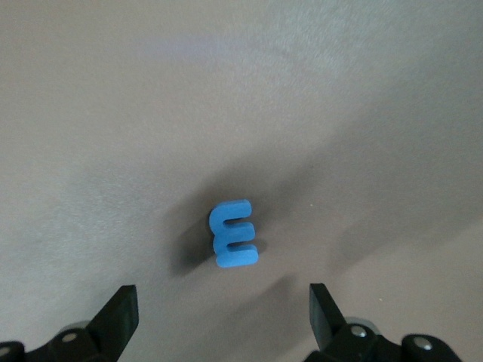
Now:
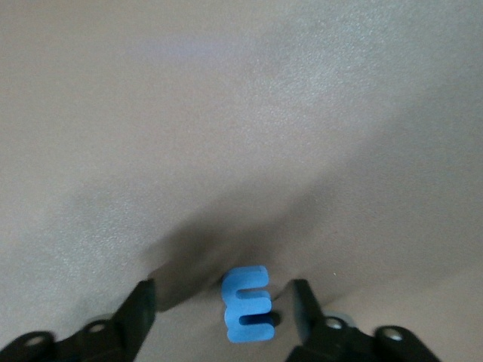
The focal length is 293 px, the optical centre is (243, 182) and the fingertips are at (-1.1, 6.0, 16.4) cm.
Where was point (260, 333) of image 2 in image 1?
[245, 258]
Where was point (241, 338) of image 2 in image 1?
[228, 263]
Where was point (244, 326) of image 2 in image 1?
[230, 252]
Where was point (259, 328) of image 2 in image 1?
[244, 254]
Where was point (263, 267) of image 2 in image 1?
[247, 200]
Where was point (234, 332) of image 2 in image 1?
[222, 258]
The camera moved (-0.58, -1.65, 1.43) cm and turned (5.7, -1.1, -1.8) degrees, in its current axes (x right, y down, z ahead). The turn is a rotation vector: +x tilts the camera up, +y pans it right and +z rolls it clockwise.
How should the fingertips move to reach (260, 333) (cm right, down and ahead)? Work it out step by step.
Same point in image 1: (245, 258)
Lens distortion: small
With the camera's turn undone = (245, 258) rotated by (-5.7, 1.1, 1.8) degrees = (248, 290)
Parallax in y = 290 - 333 = -43 px
Pixels from centre = 290 - 182 = 108 px
Depth = (focal length · move down - pixels from centre · move ahead) / parallax = (293 · (-1.65) - 108 · 1.43) / (-43) = (-483.45 - 154.44) / (-43) = -637.89 / (-43) = 14.8 cm
Right of the camera = (x - centre x) · depth / focal length = (260 - 243) · 14.8 / 293 = 0.9 cm
Down from the camera = (y - centre y) · depth / focal length = (333 - 182) · 14.8 / 293 = 7.6 cm
From the fingertips = (right, down, depth) - fingertips = (0.9, 7.6, 14.8) - (-1.1, 6.0, 16.4) = (2.0, 1.6, -1.6) cm
Between the fingers? maybe
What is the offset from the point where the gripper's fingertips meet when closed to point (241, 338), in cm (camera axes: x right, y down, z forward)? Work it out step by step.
Same point in image 1: (228, 263)
Lens distortion: small
With the camera's turn undone = (228, 263) rotated by (-5.7, 1.1, 1.8) degrees = (230, 295)
Parallax in y = 295 - 338 = -43 px
Pixels from centre = 295 - 182 = 113 px
Depth = (focal length · move down - pixels from centre · move ahead) / parallax = (293 · (-1.65) - 113 · 1.43) / (-43) = (-483.45 - 161.59) / (-43) = -645.04 / (-43) = 15.0 cm
Right of the camera = (x - centre x) · depth / focal length = (241 - 243) · 15.0 / 293 = -0.1 cm
Down from the camera = (y - centre y) · depth / focal length = (338 - 182) · 15.0 / 293 = 8.0 cm
From the fingertips = (right, down, depth) - fingertips = (-0.1, 8.0, 15.0) - (-1.1, 6.0, 16.4) = (1.0, 2.0, -1.4) cm
Between the fingers? no
